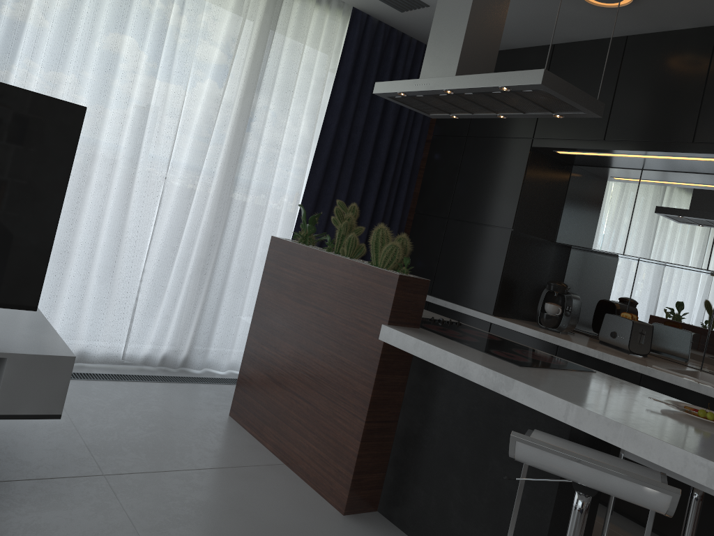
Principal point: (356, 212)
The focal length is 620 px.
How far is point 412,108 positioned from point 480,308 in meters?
1.46

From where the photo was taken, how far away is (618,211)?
391 centimetres

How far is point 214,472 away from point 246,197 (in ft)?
6.02

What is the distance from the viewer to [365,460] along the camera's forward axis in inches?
95.9

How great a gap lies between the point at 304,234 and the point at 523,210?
1.60 m

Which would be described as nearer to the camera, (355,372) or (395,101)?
(355,372)

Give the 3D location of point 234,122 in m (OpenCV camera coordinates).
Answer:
(-0.77, -0.57, 3.86)

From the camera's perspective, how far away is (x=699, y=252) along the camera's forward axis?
3483 mm

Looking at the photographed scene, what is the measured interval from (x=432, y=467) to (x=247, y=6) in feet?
9.15

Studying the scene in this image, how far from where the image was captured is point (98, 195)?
3406 mm

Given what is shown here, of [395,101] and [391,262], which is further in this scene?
[395,101]

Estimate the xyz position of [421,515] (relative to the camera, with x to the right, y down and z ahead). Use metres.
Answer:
(0.24, 1.14, 2.33)

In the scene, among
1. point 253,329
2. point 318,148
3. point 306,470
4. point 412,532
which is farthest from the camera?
point 318,148

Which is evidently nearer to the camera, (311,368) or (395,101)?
(311,368)

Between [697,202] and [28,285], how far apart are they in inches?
134

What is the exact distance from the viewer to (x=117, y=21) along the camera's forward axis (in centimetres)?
332

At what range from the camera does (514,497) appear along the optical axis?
2.04 m

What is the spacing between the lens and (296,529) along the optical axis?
2.21 meters

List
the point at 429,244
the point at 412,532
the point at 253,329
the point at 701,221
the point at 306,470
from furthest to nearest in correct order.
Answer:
the point at 429,244
the point at 701,221
the point at 253,329
the point at 306,470
the point at 412,532

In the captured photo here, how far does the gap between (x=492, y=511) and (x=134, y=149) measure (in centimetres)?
258

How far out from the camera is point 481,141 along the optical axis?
4.28 meters

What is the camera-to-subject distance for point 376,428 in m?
2.45

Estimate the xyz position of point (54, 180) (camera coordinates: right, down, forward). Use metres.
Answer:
(-1.00, -0.11, 2.04)
